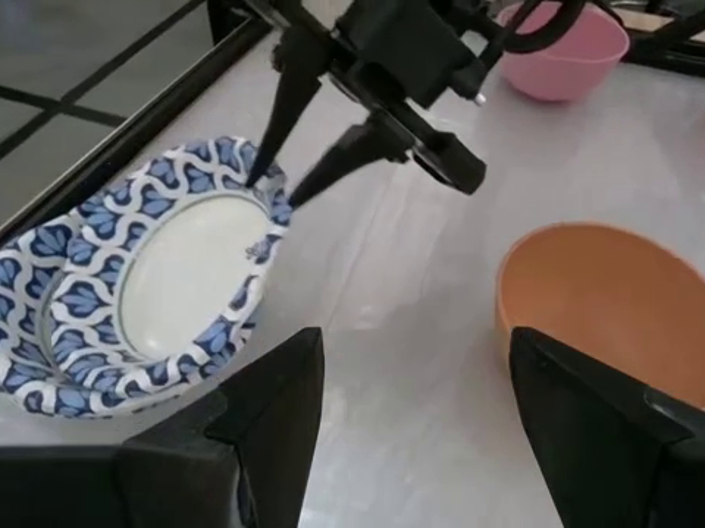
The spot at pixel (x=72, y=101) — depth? 210.0 cm
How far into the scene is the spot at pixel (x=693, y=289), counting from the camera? 31.8 cm
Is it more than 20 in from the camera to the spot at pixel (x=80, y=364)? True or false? False
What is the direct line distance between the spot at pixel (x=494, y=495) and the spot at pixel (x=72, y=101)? 237.9 cm
